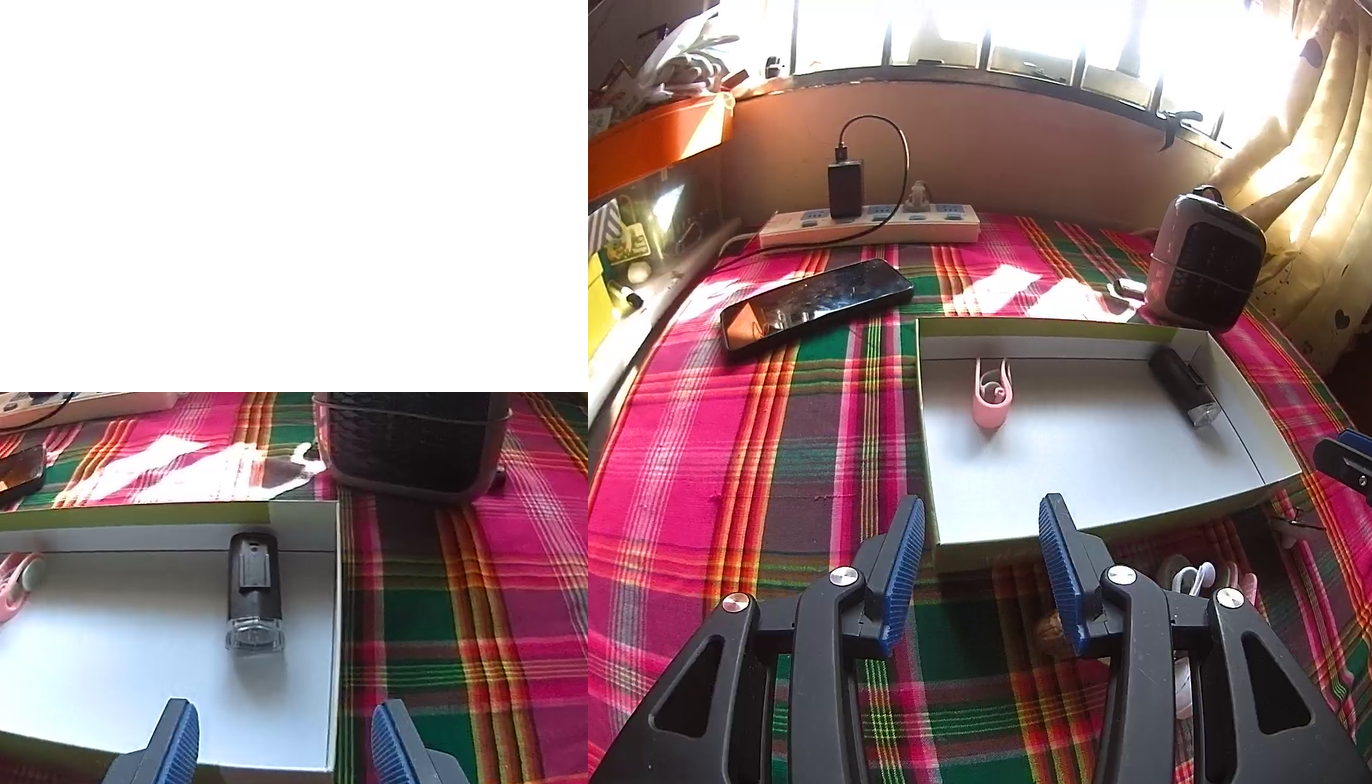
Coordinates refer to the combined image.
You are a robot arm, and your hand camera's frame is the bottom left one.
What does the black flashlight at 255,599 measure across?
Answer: approx. 2.5 cm
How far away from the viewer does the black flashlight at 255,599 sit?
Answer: approx. 22.1 cm
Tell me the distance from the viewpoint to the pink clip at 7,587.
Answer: approx. 24.8 cm
